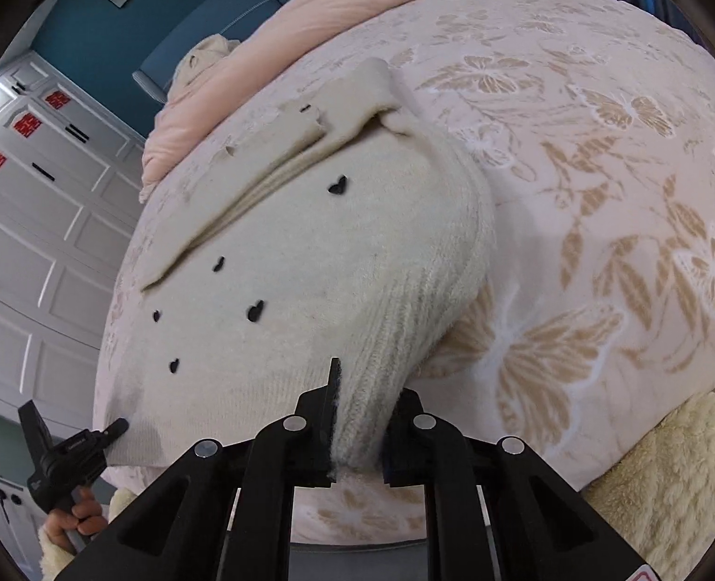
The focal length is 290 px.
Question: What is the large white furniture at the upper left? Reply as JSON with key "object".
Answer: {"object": "cabinet"}

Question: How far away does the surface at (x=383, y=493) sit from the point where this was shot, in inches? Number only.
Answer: 5.4

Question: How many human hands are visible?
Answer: Just one

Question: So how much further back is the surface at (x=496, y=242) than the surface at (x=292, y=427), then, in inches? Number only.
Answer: 3.4

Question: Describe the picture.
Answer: A black gripper holds the ribbed edge of a cream knit sweater with dark hearts, laid on a bed with a butterfly and leaf print, while a hand holds another black gripper at the left.

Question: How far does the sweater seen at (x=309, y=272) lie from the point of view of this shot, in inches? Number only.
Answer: 8.4

